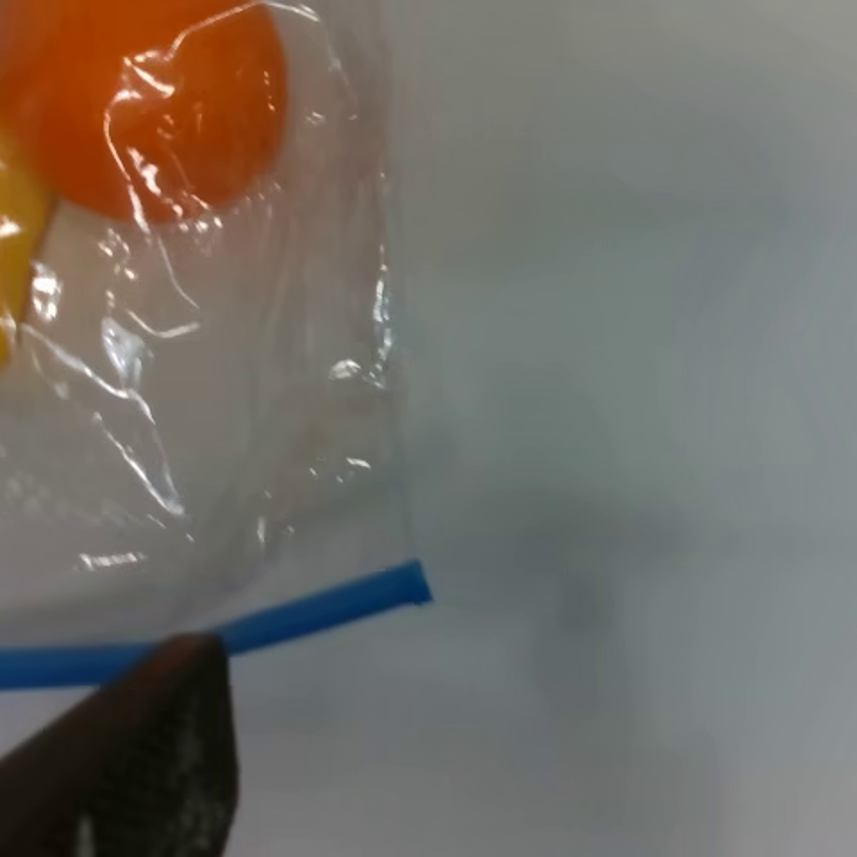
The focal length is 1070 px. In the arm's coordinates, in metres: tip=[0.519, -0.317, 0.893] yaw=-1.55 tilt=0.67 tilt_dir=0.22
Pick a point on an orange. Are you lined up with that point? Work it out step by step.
Orange: pixel (145, 100)
Where the gripper would land, going straight down: (667, 721)
Offset right in the image ≈ -0.133 m
Offset up in the image ≈ 0.163 m
Image right, in the arm's axes = (cos(yaw), sin(yaw)) = (cos(-1.55), sin(-1.55)) = (0.021, -1.000)
Image up, in the arm's axes = (-sin(yaw), cos(yaw)) = (1.000, 0.021)
Move = offset right × image right + offset up × image up = -0.133 × (0.021, -1.000) + 0.163 × (1.000, 0.021) = (0.160, 0.136) m
Goal = tip + move = (0.519, -0.317) + (0.160, 0.136) = (0.679, -0.181) m
Distance to move = √(0.160² + 0.136²) = 0.210 m
Lined up (within 0.02 m)? 0.210 ≥ 0.02, so no
